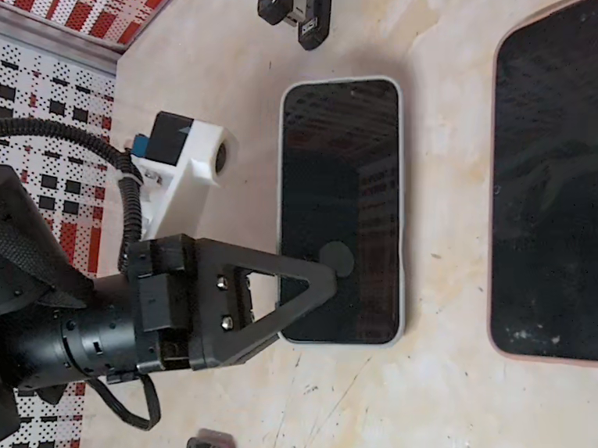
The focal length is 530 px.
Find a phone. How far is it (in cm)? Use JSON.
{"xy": [341, 170], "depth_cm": 32.6}
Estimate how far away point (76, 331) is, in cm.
29.6
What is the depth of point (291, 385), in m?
0.377
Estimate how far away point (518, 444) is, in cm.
24.1
